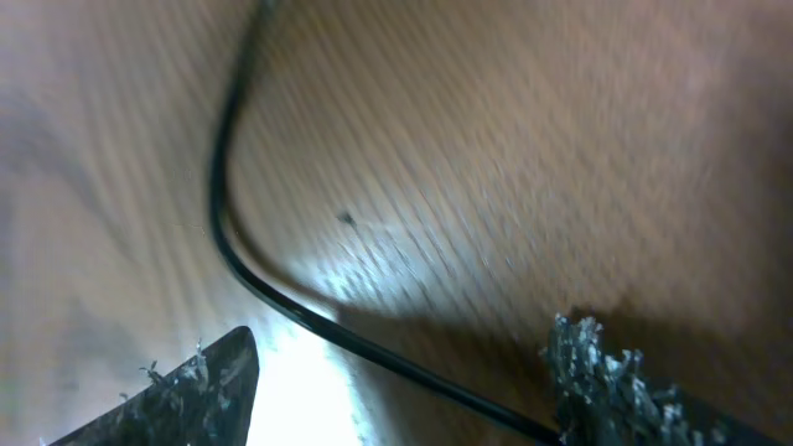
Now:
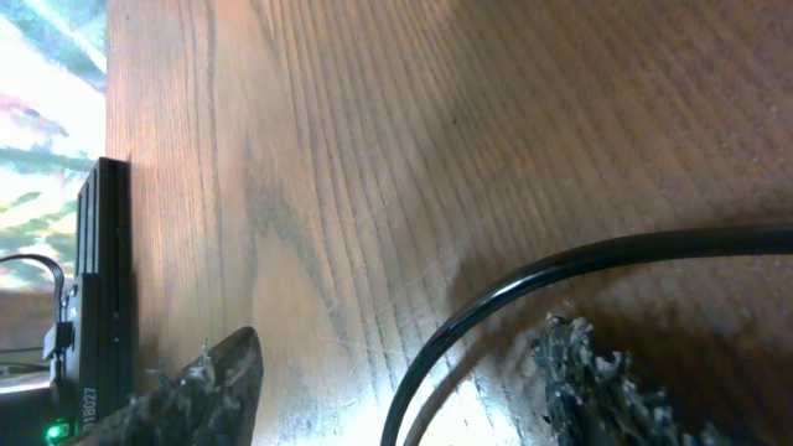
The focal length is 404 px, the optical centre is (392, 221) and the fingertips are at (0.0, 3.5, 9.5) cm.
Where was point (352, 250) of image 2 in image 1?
[132, 167]
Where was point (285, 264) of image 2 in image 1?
[54, 194]
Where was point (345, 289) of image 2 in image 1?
[125, 203]
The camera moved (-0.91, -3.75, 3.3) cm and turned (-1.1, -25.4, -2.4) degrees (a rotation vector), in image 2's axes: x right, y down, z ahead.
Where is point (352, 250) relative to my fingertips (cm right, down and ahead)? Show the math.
Same point in image 1: (132, 167)
Lens distortion: small
Without the rotation = (132, 167) rotated by (1.1, 25.4, 2.4) degrees = (342, 162)
Disparity in y = 162 - 250 = -88 px
Pixels from centre = 162 - 221 = -59 px
Depth = (focal length * move down - pixels from centre * move ahead) / disparity = (404 * (-3.75) - (-59) * 3.3) / (-88) = (-1515 - (-194.7)) / (-88) = -1320.3 / (-88) = 15.0 cm
Right of the camera = (x - centre x) * depth / focal length = (352 - 392) * 15.0 / 404 = -1.5 cm
Down from the camera = (y - centre y) * depth / focal length = (250 - 221) * 15.0 / 404 = 1.1 cm
Offset = (right, down, depth) - fingertips = (-1.5, 1.1, 15.0) - (0.0, 3.5, 9.5) = (-1.5, -2.4, 5.5) cm
If I closed now, would that point be between the fingertips? no
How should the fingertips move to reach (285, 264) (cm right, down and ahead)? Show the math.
Same point in image 1: (54, 194)
Lens distortion: small
Without the rotation = (54, 194) rotated by (1.1, 25.4, 2.4) degrees = (288, 185)
Disparity in y = 185 - 264 = -79 px
Pixels from centre = 185 - 221 = -36 px
Depth = (focal length * move down - pixels from centre * move ahead) / disparity = (404 * (-3.75) - (-36) * 3.3) / (-79) = (-1515 - (-118.8)) / (-79) = -1396.2 / (-79) = 17.7 cm
Right of the camera = (x - centre x) * depth / focal length = (285 - 392) * 17.7 / 404 = -4.7 cm
Down from the camera = (y - centre y) * depth / focal length = (264 - 221) * 17.7 / 404 = 1.9 cm
Offset = (right, down, depth) - fingertips = (-4.7, 1.9, 17.7) - (0.0, 3.5, 9.5) = (-4.7, -1.6, 8.2) cm
If I closed now, would that point be between the fingertips? no
